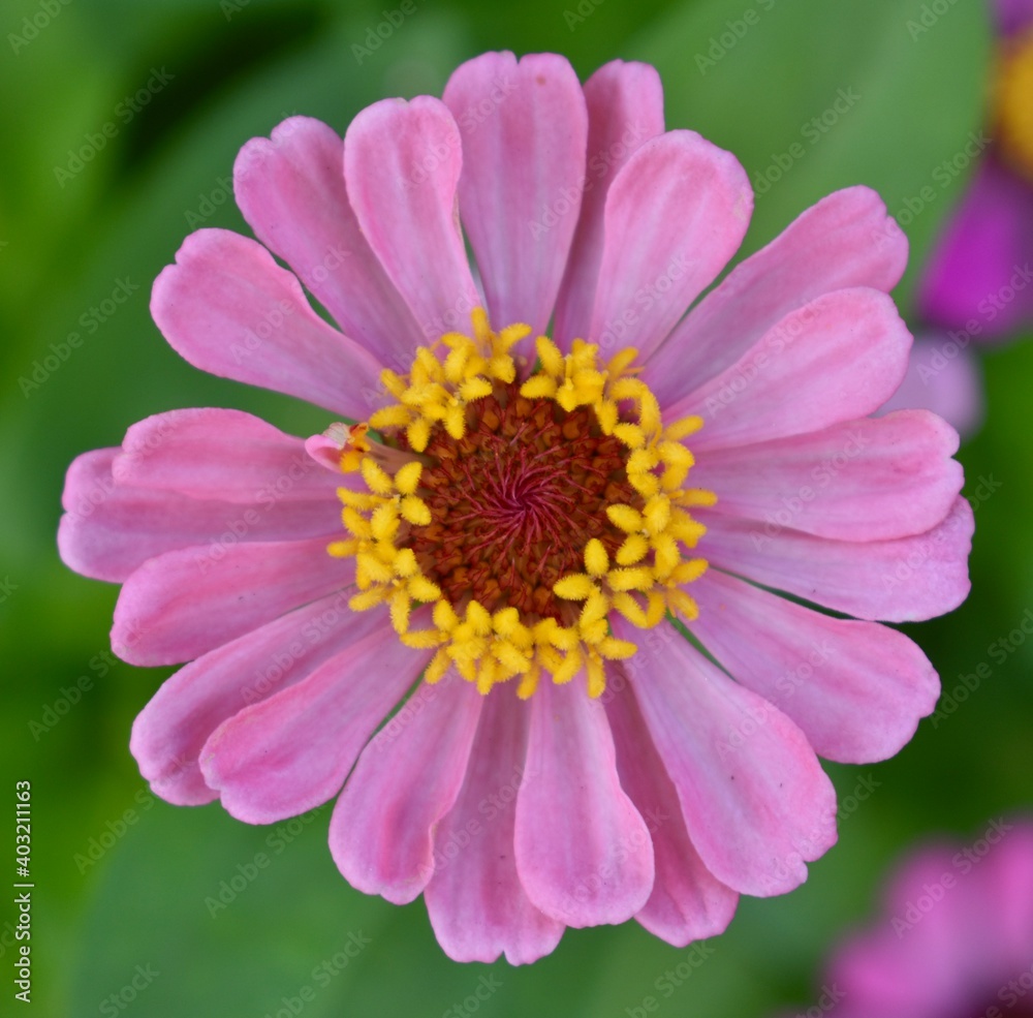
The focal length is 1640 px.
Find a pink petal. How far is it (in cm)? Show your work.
Location: (519, 175)
Edges: (510, 53), (535, 334)
Size in the image = sqrt((535 - 510)^2 + (334 - 53)^2) = 282 px
True size ≈ 1.9 cm
Depth = focal length * true size / size in the image = 1640 * 1.9 / 282 = 11.0 cm
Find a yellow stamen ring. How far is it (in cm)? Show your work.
Location: (626, 516)
Edges: (384, 386), (657, 621)
Size in the image = sqrt((657 - 384)^2 + (621 - 386)^2) = 360 px
True size ≈ 2.4 cm
Depth = focal length * true size / size in the image = 1640 * 2.4 / 360 = 10.9 cm
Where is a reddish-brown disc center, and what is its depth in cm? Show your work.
Location: (518, 502)
Edges: (447, 597), (586, 407)
Size in the image = sqrt((586 - 447)^2 + (597 - 407)^2) = 235 px
True size ≈ 1.6 cm
Depth = focal length * true size / size in the image = 1640 * 1.6 / 235 = 11.2 cm
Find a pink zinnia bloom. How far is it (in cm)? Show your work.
Location: (530, 512)
Edges: (381, 102), (691, 939)
Size in the image = sqrt((691 - 381)^2 + (939 - 102)^2) = 893 px
True size ≈ 5.9 cm
Depth = focal length * true size / size in the image = 1640 * 5.9 / 893 = 10.8 cm
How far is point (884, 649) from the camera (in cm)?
10.5
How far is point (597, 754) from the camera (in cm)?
11.1
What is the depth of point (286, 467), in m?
0.112
